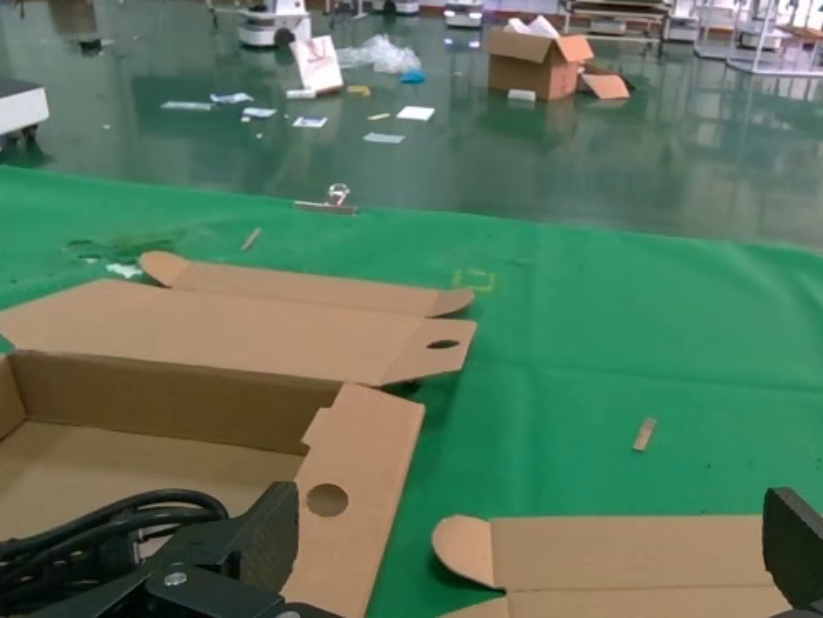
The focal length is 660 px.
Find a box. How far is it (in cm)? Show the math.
Location: (533, 64)
Endpoints: (491, 62), (579, 68)
Span in the image = sqrt((579 - 491)^2 + (68 - 62)^2) = 88 px
Actual span: about 55.7 cm
Distance = focal length * actual span / span in the image = 660 * 55.7 / 88 = 417.8 cm
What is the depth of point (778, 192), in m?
2.977
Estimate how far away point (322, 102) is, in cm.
376.4
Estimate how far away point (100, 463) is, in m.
0.389
